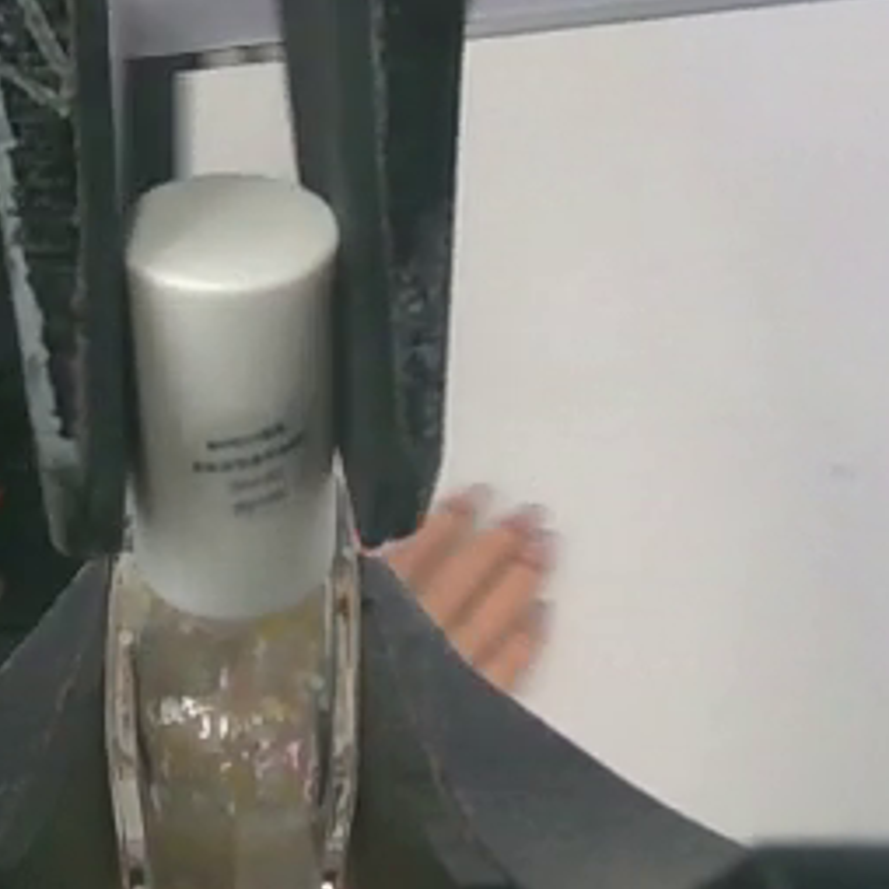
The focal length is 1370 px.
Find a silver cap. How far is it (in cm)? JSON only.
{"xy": [232, 390], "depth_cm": 9.0}
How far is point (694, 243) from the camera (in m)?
0.631
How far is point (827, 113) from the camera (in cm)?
66.9
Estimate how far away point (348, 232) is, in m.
0.087
